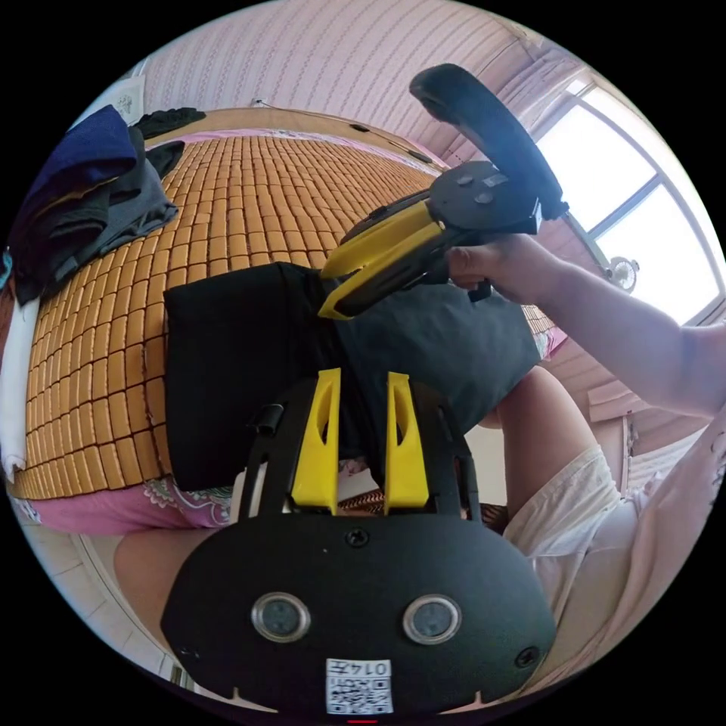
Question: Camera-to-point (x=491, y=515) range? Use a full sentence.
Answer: The depth of point (x=491, y=515) is 317 mm.

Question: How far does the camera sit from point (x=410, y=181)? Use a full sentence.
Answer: From the viewpoint of this photo, point (x=410, y=181) is 544 mm away.

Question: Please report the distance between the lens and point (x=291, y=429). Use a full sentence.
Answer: Along the camera's viewing axis, point (x=291, y=429) is 81 mm out.

